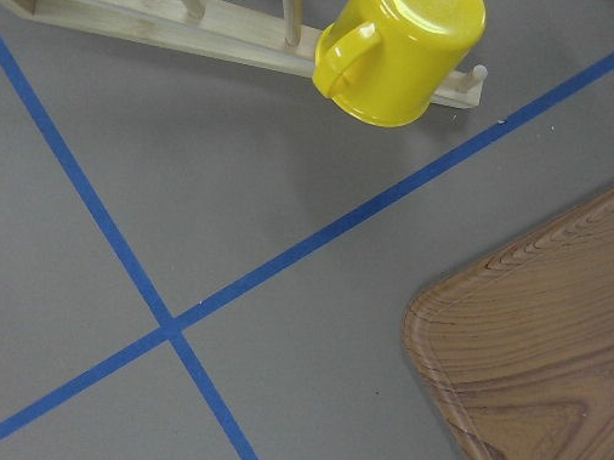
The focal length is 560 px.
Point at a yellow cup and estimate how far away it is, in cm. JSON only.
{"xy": [411, 21], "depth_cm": 26.7}
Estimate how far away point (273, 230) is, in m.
0.381
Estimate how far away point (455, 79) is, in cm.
36.2
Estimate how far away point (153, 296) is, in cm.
37.9
